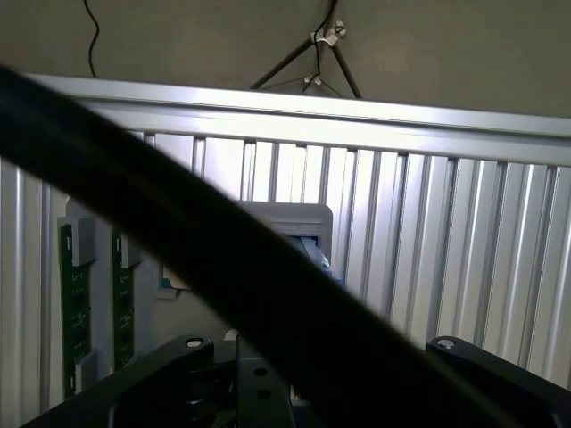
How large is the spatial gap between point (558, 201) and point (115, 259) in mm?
350

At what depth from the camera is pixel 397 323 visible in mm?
288

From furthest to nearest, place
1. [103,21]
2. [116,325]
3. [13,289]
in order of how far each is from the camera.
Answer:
1. [103,21]
2. [13,289]
3. [116,325]

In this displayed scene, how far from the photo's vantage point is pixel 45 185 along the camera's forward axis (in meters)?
0.28

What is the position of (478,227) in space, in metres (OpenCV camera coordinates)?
(0.158, 0.008, 0.284)

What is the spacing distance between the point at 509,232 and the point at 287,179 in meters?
0.19

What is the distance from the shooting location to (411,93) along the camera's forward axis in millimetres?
1128

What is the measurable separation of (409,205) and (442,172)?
0.04 metres

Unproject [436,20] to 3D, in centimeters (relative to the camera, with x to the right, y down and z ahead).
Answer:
(48.9, -63.9, 112.1)

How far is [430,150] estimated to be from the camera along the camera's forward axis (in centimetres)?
27.8

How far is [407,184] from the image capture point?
0.28 metres

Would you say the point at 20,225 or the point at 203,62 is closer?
the point at 20,225

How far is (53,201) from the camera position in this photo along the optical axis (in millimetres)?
279

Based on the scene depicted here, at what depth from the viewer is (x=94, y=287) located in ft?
0.90

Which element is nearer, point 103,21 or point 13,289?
point 13,289

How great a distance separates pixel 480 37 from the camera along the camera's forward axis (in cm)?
112.7

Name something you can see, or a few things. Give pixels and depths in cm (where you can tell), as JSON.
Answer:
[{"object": "grey holder", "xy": [290, 219], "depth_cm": 26.7}, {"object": "thick black cable", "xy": [178, 232]}]

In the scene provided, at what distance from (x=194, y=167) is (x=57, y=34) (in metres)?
1.18
